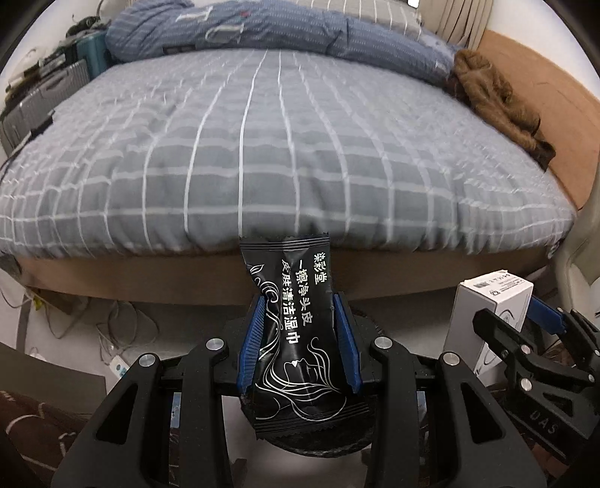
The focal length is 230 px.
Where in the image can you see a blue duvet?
(262, 26)

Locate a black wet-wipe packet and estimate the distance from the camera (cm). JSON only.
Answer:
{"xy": [296, 338], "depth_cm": 10.7}

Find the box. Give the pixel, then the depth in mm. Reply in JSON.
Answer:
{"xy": [465, 319], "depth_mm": 123}

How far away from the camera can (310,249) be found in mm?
133

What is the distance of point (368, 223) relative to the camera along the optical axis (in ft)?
0.691

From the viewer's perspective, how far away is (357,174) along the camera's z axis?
20.7 centimetres

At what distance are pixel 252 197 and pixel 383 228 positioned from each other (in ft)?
0.414

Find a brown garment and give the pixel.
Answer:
(491, 86)

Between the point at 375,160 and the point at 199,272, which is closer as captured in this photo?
the point at 375,160

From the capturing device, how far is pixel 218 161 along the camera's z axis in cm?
19.2

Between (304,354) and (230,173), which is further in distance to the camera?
(230,173)

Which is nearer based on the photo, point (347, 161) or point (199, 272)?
point (347, 161)

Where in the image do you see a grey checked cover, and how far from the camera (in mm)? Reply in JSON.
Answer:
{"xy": [281, 149], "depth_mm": 206}

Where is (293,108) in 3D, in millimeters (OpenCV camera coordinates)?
(-6, -187, 273)

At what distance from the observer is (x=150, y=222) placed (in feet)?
0.594

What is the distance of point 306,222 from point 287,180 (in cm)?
4.0

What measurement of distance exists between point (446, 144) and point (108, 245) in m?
0.494

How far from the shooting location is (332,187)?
0.201 meters

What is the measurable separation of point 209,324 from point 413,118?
0.702 metres

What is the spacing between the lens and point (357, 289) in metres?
0.378

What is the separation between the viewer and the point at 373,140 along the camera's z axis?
23.3cm

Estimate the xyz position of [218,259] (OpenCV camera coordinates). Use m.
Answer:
(-0.093, 0.015, 0.258)

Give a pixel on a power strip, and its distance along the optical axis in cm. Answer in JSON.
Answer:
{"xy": [120, 368], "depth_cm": 44.5}
